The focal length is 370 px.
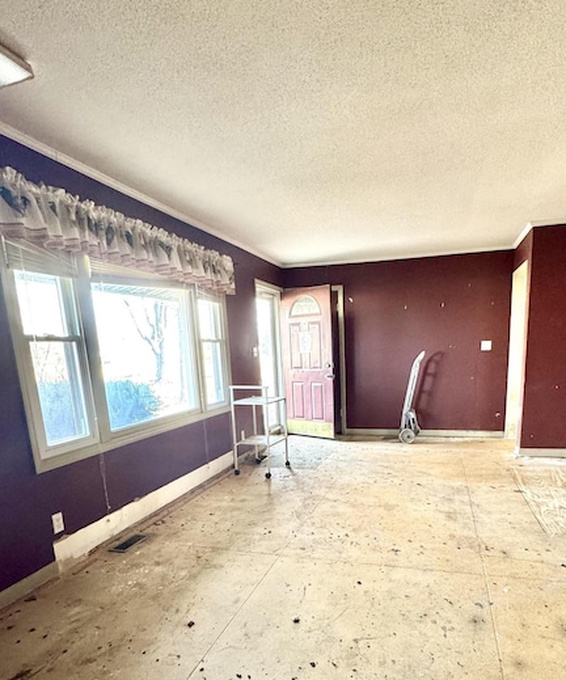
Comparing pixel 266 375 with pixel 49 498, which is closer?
pixel 49 498

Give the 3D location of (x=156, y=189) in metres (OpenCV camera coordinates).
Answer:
(-0.92, -1.08, 3.07)

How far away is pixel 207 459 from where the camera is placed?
3.69 meters

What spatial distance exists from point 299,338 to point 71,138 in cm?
348

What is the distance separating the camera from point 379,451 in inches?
175

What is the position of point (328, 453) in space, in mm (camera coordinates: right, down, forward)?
(579, 1438, 4398)

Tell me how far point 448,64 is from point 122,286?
2.45 m

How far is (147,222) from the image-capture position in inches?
127

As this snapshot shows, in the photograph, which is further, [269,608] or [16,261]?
[16,261]

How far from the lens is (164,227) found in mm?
3405

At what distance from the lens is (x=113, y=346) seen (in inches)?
114

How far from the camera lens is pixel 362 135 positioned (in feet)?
7.38

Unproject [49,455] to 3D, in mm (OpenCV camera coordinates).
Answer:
(-1383, 717, 2274)

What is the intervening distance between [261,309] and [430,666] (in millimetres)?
4844

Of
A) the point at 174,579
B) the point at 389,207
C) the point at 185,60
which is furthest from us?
the point at 389,207

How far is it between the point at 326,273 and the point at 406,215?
6.78 feet

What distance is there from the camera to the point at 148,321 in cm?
327

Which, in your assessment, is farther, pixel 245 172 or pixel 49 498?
pixel 245 172

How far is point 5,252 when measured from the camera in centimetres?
221

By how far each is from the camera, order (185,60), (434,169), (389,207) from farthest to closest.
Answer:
1. (389,207)
2. (434,169)
3. (185,60)

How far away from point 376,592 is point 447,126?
2.55m

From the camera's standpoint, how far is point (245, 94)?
6.31 ft

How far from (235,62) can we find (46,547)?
8.81 feet
